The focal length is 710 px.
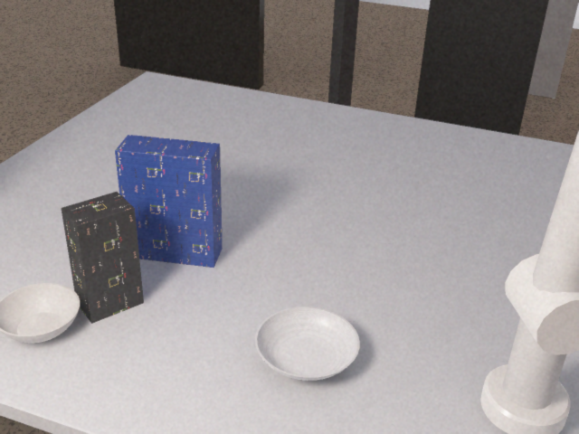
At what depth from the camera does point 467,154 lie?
163.1 cm

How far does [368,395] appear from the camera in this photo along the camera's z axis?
0.982 m

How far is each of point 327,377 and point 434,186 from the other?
2.121ft

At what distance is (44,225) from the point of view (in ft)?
4.332

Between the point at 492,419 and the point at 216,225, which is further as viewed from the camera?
the point at 216,225

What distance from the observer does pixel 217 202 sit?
46.98 inches

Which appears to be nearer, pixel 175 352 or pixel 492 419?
pixel 492 419

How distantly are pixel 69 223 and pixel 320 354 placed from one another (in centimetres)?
41.4

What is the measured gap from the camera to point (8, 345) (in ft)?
3.424

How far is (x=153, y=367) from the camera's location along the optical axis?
101.5 cm

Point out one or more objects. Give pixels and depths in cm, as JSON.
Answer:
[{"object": "box", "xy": [103, 255], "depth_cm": 104.6}, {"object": "bowl", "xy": [38, 312], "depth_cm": 110.2}]

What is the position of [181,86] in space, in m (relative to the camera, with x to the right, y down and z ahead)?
(-0.295, -0.356, 1.928)

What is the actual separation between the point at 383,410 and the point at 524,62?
84.91 inches

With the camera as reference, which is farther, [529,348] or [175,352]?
[175,352]

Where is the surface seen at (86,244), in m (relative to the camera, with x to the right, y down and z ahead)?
(-0.293, 0.040, 1.019)

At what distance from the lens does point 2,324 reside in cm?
105.1

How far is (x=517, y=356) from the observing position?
90.3cm

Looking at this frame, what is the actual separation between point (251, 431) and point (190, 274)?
0.358m
